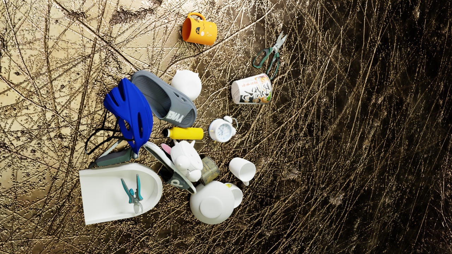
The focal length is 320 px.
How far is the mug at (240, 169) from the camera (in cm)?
132.3
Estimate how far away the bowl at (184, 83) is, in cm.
113.8
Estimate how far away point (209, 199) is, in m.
1.215
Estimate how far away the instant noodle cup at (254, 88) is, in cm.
124.2
